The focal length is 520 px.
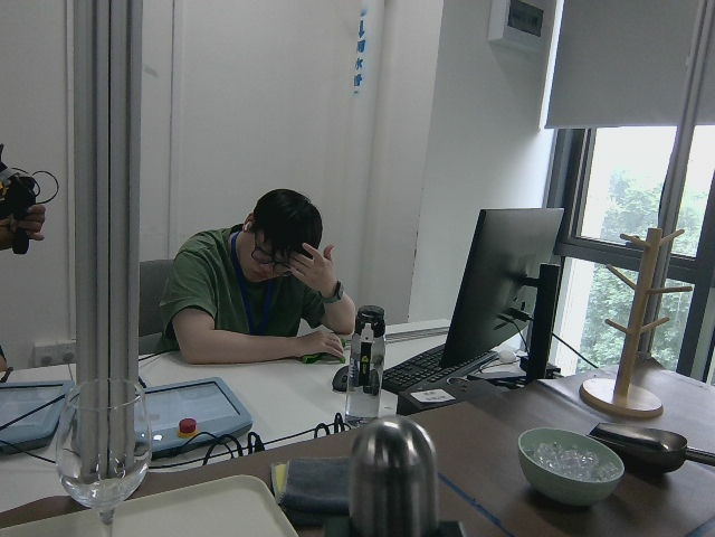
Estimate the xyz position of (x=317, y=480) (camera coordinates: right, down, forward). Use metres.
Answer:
(-0.051, 0.264, 0.656)

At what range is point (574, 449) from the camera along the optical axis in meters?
0.741

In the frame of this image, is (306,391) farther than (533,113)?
No

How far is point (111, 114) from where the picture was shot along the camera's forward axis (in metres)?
0.526

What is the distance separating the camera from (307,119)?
271.0 cm

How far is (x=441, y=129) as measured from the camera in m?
2.374

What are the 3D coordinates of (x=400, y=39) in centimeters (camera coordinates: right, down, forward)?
(19.8, -108.2, 242.7)

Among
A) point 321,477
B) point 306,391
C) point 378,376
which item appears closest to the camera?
point 321,477

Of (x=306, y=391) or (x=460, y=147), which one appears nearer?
(x=306, y=391)

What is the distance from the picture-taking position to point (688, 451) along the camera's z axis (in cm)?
75.1

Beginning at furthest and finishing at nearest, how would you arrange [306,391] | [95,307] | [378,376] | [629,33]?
[629,33], [306,391], [378,376], [95,307]

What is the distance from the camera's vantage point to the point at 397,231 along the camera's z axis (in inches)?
99.40

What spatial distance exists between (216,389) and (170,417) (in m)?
0.139

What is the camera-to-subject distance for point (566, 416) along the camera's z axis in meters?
0.932

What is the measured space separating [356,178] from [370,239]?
32.0cm

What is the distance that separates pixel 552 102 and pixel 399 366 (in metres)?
1.950

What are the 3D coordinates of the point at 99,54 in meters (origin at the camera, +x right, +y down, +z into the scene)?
(-0.255, -0.215, 0.512)

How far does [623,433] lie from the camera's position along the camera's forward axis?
32.62 inches

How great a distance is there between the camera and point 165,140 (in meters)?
2.369

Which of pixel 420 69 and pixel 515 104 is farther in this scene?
pixel 515 104

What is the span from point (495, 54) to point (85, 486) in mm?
2515

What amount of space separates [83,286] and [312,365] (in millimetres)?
834

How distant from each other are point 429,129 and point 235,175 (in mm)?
973
